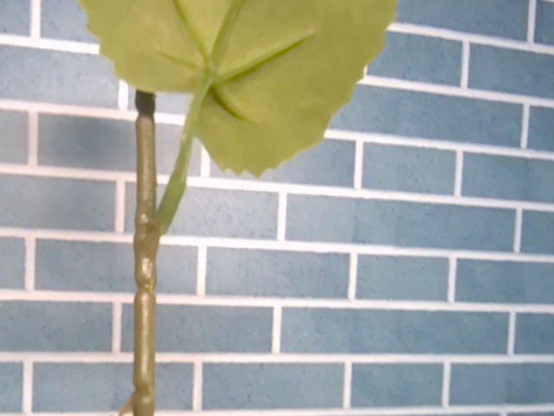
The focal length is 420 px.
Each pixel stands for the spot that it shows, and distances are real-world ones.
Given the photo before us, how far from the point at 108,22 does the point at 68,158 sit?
22.3 cm

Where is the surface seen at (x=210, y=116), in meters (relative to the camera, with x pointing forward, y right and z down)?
(0.096, -0.015, -0.018)

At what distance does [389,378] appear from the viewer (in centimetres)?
37.5

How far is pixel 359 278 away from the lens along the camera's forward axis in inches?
14.60

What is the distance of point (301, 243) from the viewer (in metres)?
0.350

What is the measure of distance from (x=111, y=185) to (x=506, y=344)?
1.191ft

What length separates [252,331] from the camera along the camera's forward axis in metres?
0.323

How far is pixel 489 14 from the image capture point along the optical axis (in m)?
0.449

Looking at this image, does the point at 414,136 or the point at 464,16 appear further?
the point at 464,16

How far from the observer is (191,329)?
0.989ft

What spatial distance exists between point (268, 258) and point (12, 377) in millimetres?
207

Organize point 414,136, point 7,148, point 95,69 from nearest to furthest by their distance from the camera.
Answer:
point 7,148 < point 95,69 < point 414,136

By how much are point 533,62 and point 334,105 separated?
16.68 inches

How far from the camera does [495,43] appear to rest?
450 millimetres

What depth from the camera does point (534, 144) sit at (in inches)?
18.18

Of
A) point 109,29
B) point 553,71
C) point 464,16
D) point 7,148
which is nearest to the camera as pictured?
point 109,29

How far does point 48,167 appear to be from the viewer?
26.8cm

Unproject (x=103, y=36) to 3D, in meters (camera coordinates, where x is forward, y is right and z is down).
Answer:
(0.082, -0.034, -0.032)

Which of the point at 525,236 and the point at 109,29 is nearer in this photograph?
the point at 109,29

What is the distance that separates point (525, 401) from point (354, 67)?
43.5 cm

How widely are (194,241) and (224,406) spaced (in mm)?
120

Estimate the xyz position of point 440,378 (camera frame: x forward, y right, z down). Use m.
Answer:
(0.397, 0.131, 0.137)

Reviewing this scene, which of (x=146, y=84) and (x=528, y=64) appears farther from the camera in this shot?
(x=528, y=64)
